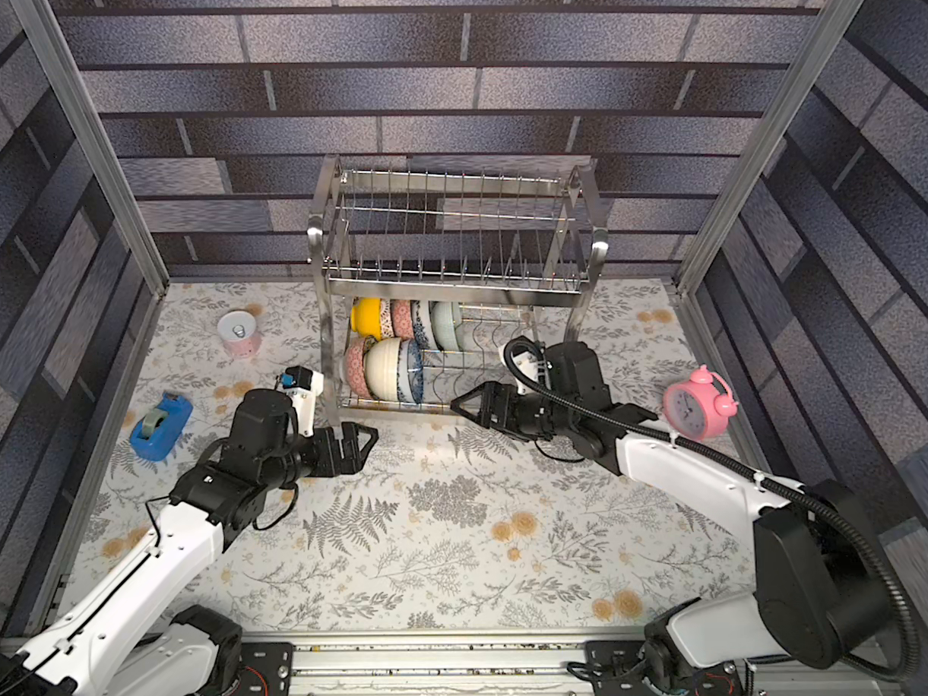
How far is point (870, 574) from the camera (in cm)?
44.9
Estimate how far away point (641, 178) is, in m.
1.085
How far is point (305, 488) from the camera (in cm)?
93.3
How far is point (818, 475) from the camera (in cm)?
88.2
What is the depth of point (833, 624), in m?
0.434
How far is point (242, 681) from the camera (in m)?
0.744
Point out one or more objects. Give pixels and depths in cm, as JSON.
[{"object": "yellow bowl", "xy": [365, 314], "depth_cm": 102.4}, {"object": "pink patterned floral bowl", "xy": [355, 354], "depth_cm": 94.3}, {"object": "blue white patterned bowl", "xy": [427, 319], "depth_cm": 99.9}, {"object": "blue tape dispenser", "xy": [164, 425], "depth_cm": 96.1}, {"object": "pink white cup", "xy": [237, 328], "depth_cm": 107.7}]
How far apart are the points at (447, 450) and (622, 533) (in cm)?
30.9
